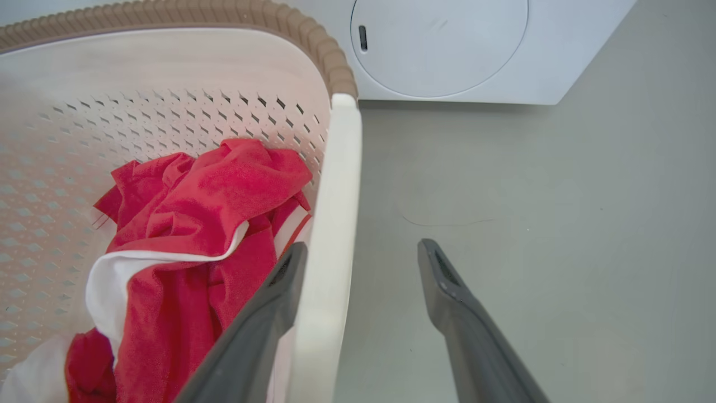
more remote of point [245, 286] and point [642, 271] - Point [642, 271]
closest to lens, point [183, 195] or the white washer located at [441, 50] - Point [183, 195]
